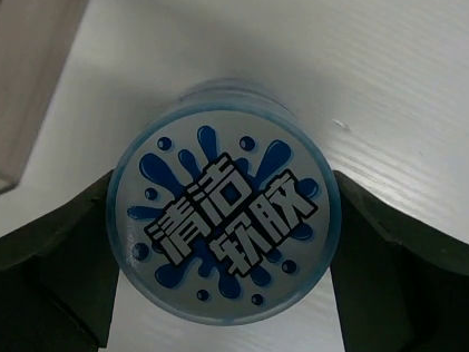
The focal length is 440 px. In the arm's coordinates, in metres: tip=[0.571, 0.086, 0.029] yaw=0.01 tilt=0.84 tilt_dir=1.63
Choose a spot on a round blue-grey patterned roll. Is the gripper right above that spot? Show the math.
Round blue-grey patterned roll: pixel (223, 217)
Going straight down, the gripper lands at: (224, 180)
Gap right in the image ≈ 0.002 m
Gap up in the image ≈ -0.003 m
Image right, in the arm's axes = (cos(yaw), sin(yaw)) = (cos(0.01), sin(0.01)) = (1.000, 0.010)
Image up, in the arm's axes = (-sin(yaw), cos(yaw)) = (-0.010, 1.000)
Move = gap right * image right + gap up * image up = 0.002 * (1.000, 0.010) + (-0.003) * (-0.010, 1.000) = (0.002, -0.003) m
New position = tip + move = (0.571, 0.086) + (0.002, -0.003) = (0.573, 0.083) m
Length of the move = sqrt(0.002^2 + (-0.003)^2) = 0.004 m
Lined up (within 0.02 m)? 0.004 < 0.02, so yes
